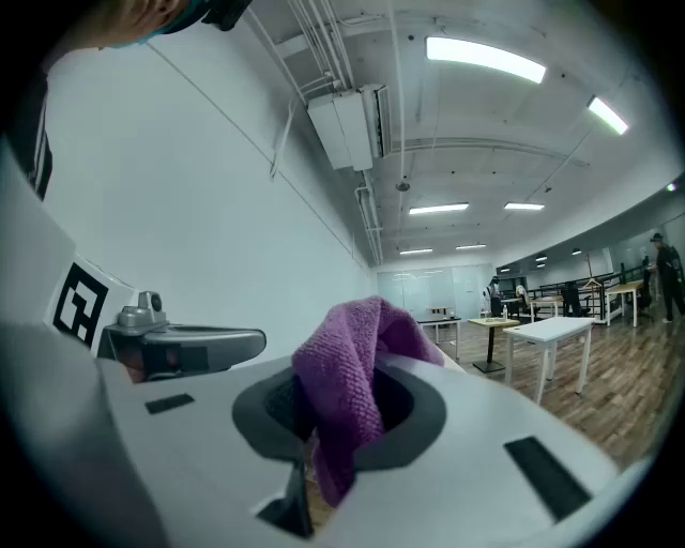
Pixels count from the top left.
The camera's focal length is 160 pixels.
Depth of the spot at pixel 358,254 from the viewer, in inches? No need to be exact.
154in

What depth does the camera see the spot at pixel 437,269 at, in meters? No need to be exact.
5.23m

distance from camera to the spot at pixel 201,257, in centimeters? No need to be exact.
54cm

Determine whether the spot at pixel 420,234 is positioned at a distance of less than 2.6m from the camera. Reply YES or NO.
NO

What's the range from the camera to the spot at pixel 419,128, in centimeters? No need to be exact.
167cm

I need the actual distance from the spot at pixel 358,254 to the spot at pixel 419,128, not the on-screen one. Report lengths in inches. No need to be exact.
110in

